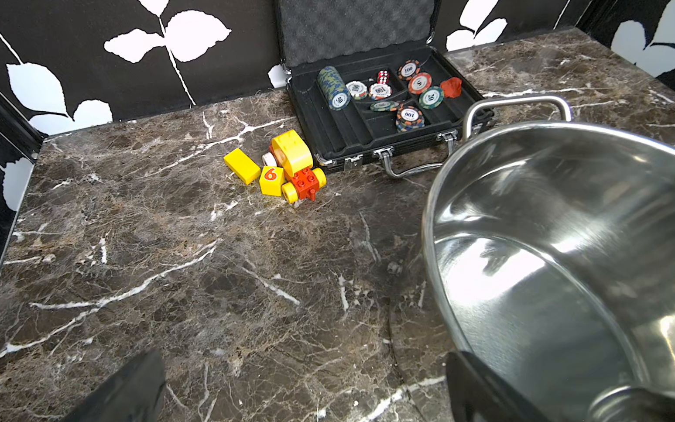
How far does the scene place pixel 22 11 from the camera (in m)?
0.346

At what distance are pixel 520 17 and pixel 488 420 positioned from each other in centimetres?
82.1

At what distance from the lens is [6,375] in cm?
28.1

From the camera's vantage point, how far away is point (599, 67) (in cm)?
62.6

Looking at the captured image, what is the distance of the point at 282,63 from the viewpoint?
512 millimetres

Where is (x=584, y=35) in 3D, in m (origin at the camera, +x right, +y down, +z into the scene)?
(0.528, -0.357, 0.688)

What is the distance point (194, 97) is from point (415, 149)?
41.9cm

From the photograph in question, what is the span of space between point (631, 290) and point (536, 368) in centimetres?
11.5

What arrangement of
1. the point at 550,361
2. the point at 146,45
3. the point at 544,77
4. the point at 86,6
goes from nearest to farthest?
the point at 550,361 < the point at 86,6 < the point at 146,45 < the point at 544,77

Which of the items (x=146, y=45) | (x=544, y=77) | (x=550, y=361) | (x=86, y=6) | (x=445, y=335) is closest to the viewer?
(x=445, y=335)

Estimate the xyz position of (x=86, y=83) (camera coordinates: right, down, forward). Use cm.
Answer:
(-42.9, -20.4, 44.4)

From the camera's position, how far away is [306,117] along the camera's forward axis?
475 mm

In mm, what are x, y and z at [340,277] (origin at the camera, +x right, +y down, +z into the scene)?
(0, 76, 367)

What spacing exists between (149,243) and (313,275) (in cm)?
22.5

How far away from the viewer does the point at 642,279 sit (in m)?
0.319

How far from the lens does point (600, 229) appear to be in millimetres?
327

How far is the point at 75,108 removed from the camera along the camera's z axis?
1.532ft

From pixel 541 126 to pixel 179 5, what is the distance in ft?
1.634

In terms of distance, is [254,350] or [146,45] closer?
[254,350]

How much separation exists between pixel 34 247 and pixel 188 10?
39.3 centimetres

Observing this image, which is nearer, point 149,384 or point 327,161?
point 149,384

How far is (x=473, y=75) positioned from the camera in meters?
0.598

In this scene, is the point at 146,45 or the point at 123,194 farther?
the point at 146,45
